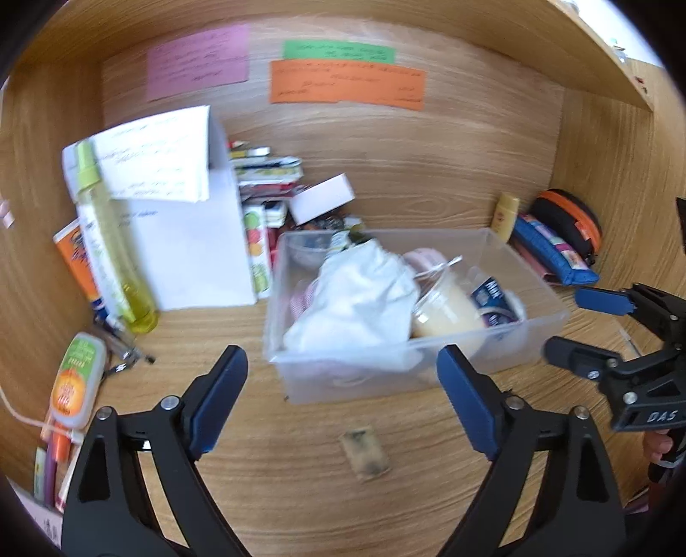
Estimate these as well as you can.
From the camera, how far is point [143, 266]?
23.4 cm
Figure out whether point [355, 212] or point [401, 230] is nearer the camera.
point [401, 230]
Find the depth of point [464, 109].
30.9 cm
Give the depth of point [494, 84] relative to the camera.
28.0 cm
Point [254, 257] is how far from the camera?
26.6 cm
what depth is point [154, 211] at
20.7 cm
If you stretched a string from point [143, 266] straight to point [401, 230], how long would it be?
29.5 cm
